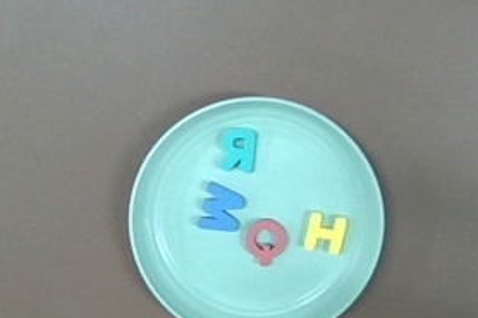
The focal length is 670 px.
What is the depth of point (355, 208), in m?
0.536
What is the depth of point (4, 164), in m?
0.549
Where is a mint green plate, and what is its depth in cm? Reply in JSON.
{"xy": [207, 274], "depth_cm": 55.8}
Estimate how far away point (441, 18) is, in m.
0.508
